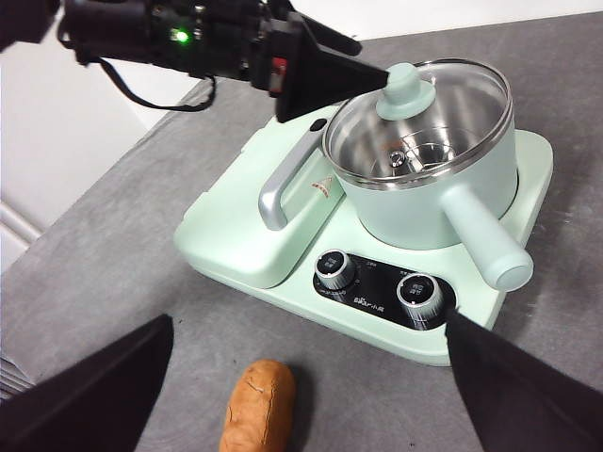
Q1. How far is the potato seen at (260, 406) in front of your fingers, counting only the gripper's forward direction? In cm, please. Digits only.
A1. 17

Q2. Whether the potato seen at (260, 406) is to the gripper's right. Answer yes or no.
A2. No

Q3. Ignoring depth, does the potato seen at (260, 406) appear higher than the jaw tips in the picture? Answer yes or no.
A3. No

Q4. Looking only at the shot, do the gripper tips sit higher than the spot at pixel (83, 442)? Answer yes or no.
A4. Yes

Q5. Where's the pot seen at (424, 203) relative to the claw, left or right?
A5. right

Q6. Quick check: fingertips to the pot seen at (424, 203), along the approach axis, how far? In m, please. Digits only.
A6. 0.21

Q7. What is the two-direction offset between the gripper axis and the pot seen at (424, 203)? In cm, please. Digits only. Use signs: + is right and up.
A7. (9, -3)

